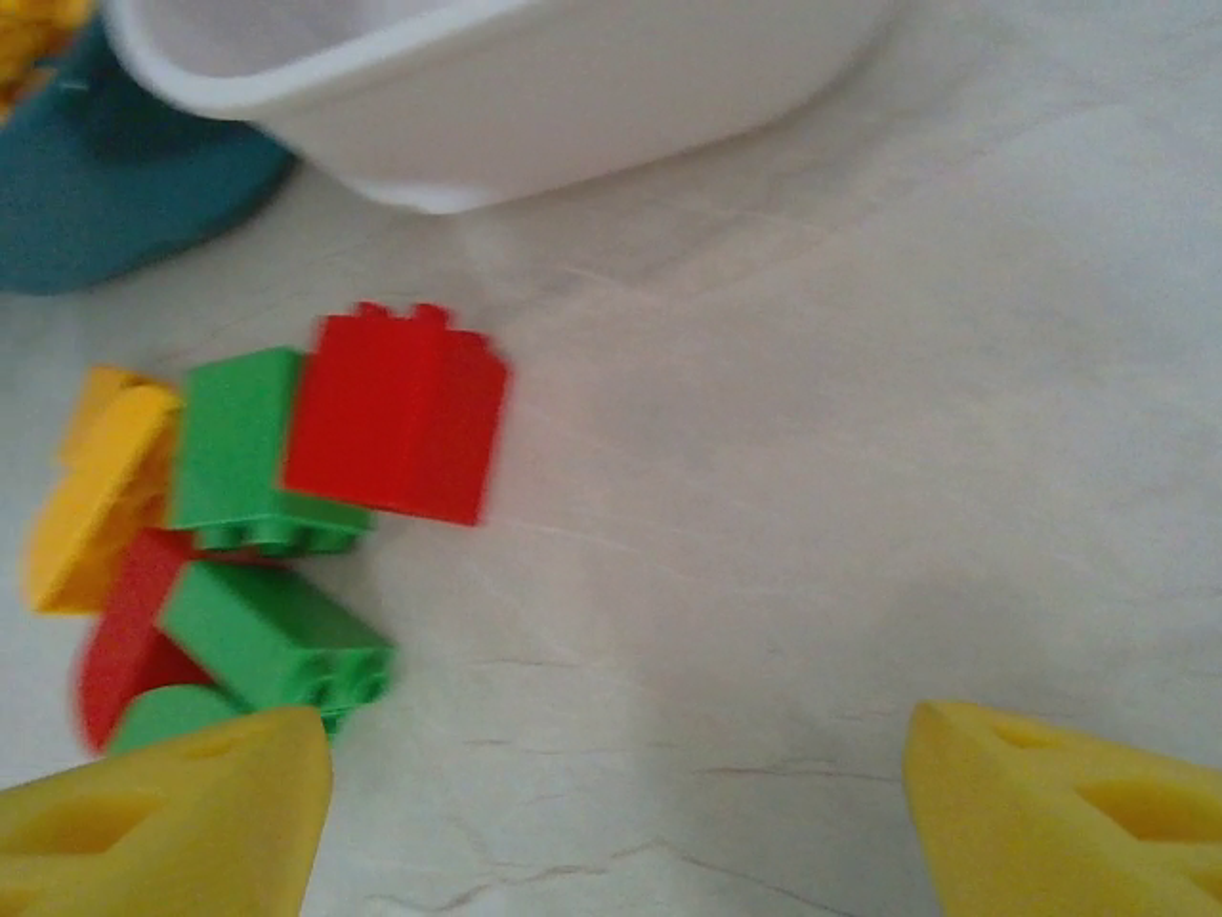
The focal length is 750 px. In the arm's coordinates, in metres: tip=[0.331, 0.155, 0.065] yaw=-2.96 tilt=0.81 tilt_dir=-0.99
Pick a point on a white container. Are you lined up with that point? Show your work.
White container: pixel (443, 106)
Spot straight below the gripper: (721, 717)
Gap right in the picture: about -0.032 m
Gap up in the picture: about 0.108 m
Picture right, in the arm's axes = (cos(yaw), sin(yaw)) = (cos(-2.96), sin(-2.96)) = (-0.984, -0.181)
Picture up, in the arm's axes = (-sin(yaw), cos(yaw)) = (0.181, -0.984)
Move = gap right * picture right + gap up * picture up = -0.032 * (-0.984, -0.181) + 0.108 * (0.181, -0.984) = (0.051, -0.100) m
Target = tip + move = (0.331, 0.155) + (0.051, -0.100) = (0.382, 0.055) m
Length of the move = sqrt(0.051^2 + (-0.100)^2) = 0.112 m
Lined up (within 0.02 m)? 0.112 >= 0.02, so no
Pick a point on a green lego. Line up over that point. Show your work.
Green lego: pixel (273, 639)
Spot straight below the gripper: (721, 717)
Gap right in the picture: about -0.082 m
Gap up in the picture: about 0.015 m
Picture right, in the arm's axes = (cos(yaw), sin(yaw)) = (cos(-2.96), sin(-2.96)) = (-0.984, -0.181)
Picture up, in the arm's axes = (-sin(yaw), cos(yaw)) = (0.181, -0.984)
Move = gap right * picture right + gap up * picture up = -0.082 * (-0.984, -0.181) + 0.015 * (0.181, -0.984) = (0.083, 0.000) m
Target = tip + move = (0.331, 0.155) + (0.083, 0.000) = (0.414, 0.155) m
Length of the move = sqrt(0.083^2 + 0.000^2) = 0.083 m
Lined up before moving (within 0.02 m)? 0.083 >= 0.02, so no
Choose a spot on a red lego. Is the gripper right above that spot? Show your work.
Red lego: pixel (401, 396)
Spot straight below the gripper: (721, 717)
Gap right in the picture: about -0.053 m
Gap up in the picture: about 0.062 m
Picture right, in the arm's axes = (cos(yaw), sin(yaw)) = (cos(-2.96), sin(-2.96)) = (-0.984, -0.181)
Picture up, in the arm's axes = (-sin(yaw), cos(yaw)) = (0.181, -0.984)
Move = gap right * picture right + gap up * picture up = -0.053 * (-0.984, -0.181) + 0.062 * (0.181, -0.984) = (0.063, -0.051) m
Target = tip + move = (0.331, 0.155) + (0.063, -0.051) = (0.394, 0.104) m
Length of the move = sqrt(0.063^2 + (-0.051)^2) = 0.081 m
Lined up (within 0.02 m)? 0.081 >= 0.02, so no
